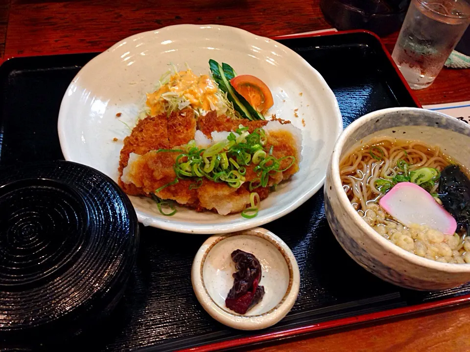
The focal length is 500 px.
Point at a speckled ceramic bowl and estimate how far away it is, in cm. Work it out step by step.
Location: (222, 278)
Opposite edges: (193, 267), (298, 287)
Apparent size = sqrt((298 - 193)**2 + (287 - 267)**2) = 107 px
Actual size ~ 8.2 cm
Depth = focal length * actual size / apparent size = 500 * 8.2 / 107 = 38.3 cm
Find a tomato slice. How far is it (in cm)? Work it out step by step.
Location: (253, 92)
Opposite edges: (235, 77), (270, 106)
Apparent size = sqrt((270 - 235)**2 + (106 - 77)**2) = 45 px
Actual size ~ 4.8 cm
Depth = focal length * actual size / apparent size = 500 * 4.8 / 45 = 53.3 cm
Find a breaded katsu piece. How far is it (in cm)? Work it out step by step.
Location: (202, 191)
Opposite edges: (120, 162), (299, 159)
Apparent size = sqrt((299 - 120)**2 + (162 - 159)**2) = 179 px
Actual size ~ 15.5 cm
Depth = focal length * actual size / apparent size = 500 * 15.5 / 179 = 43.3 cm
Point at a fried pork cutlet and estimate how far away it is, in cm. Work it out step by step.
Location: (209, 190)
Opposite edges: (120, 180), (297, 164)
Apparent size = sqrt((297 - 120)**2 + (180 - 164)**2) = 178 px
Actual size ~ 15.1 cm
Depth = focal length * actual size / apparent size = 500 * 15.1 / 178 = 42.4 cm
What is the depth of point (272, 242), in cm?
39.1
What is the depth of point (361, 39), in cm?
56.8
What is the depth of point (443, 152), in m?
0.410
